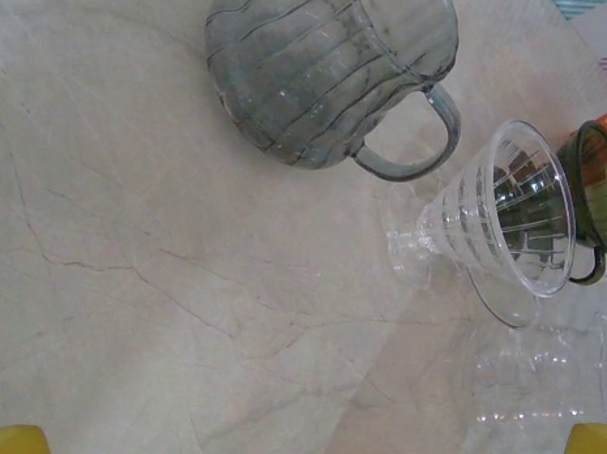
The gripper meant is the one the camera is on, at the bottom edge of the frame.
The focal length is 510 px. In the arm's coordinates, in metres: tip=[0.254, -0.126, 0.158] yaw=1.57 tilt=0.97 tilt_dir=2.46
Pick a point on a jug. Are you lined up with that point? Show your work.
Jug: pixel (323, 38)
Spot straight below the gripper: (55, 418)
Gap right in the picture ≈ 0.067 m
Gap up in the picture ≈ 0.154 m
Picture right, in the arm's axes = (cos(yaw), sin(yaw)) = (cos(1.57), sin(1.57)) = (0.001, 1.000)
Picture up, in the arm's axes = (-sin(yaw), cos(yaw)) = (-1.000, 0.001)
Move = gap right × picture right + gap up × picture up = 0.067 × (0.001, 1.000) + 0.154 × (-1.000, 0.001) = (-0.154, 0.067) m
New position = tip + move = (0.254, -0.126) + (-0.154, 0.067) = (0.100, -0.059) m
Distance to move = √((-0.154)² + 0.067²) = 0.168 m
Lined up (within 0.02 m)? 0.168 ≥ 0.02, so no
